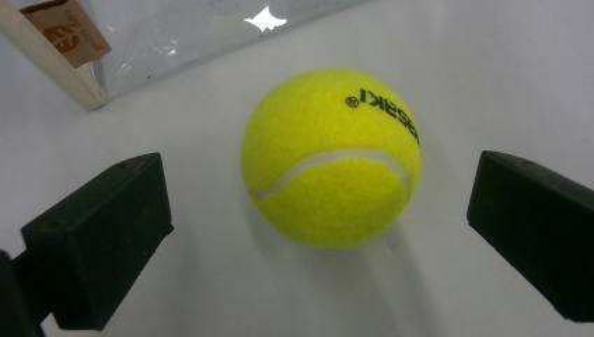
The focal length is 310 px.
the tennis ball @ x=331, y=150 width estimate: 2 inches
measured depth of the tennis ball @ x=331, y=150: 3 inches
